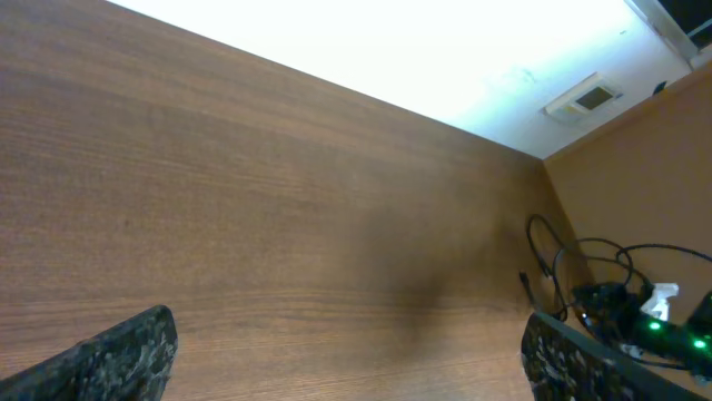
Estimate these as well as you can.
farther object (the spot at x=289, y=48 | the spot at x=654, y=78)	the spot at x=654, y=78
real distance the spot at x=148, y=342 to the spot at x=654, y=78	1.051 m
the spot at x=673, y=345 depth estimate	0.529 m
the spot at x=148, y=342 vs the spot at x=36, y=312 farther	the spot at x=36, y=312
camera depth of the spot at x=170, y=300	0.358 m
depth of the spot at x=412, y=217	0.618 m
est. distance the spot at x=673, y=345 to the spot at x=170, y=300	0.685 m
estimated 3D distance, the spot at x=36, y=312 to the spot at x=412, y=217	0.487 m
